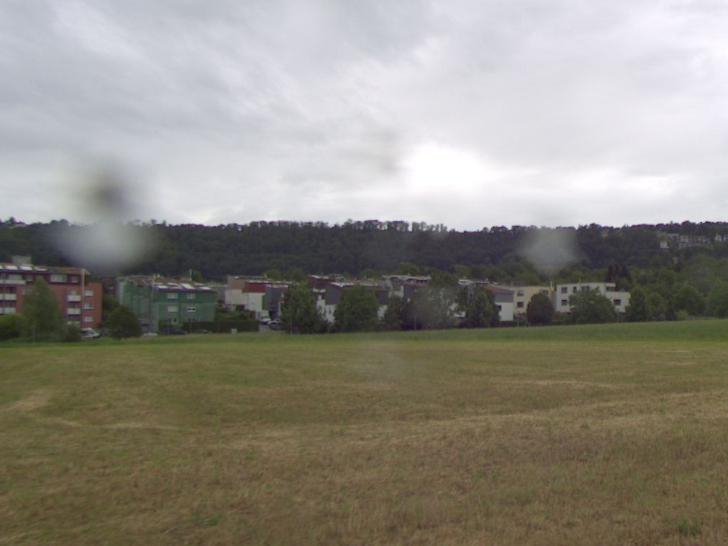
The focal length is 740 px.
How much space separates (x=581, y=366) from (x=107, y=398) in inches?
449

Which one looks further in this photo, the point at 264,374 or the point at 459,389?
the point at 264,374

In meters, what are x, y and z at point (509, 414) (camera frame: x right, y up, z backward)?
(1.92, -1.79, -9.50)

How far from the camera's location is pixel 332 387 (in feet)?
47.7

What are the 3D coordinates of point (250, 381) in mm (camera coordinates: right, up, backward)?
(-2359, -2249, -16298)

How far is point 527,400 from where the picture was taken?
1141 centimetres

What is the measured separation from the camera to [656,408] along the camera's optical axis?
9.67 meters

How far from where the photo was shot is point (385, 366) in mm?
20676

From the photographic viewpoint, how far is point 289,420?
10284 mm

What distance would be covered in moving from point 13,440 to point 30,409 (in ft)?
10.9

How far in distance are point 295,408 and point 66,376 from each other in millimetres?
9486

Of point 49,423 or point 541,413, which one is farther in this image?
point 49,423

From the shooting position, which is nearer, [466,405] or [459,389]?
[466,405]

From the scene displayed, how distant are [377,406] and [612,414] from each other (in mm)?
3752

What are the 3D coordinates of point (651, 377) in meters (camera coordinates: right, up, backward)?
(6.10, -2.12, -14.95)

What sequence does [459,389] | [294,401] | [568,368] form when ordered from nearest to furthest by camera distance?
[294,401] < [459,389] < [568,368]

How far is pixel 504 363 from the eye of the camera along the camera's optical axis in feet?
68.4

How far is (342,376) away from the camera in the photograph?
56.6 ft

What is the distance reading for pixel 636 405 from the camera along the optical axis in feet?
32.9

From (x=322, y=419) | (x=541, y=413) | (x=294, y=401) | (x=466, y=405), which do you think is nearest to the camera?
(x=541, y=413)

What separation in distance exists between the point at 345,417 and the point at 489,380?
5.71 metres

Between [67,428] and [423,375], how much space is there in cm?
859

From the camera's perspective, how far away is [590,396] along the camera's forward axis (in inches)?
457
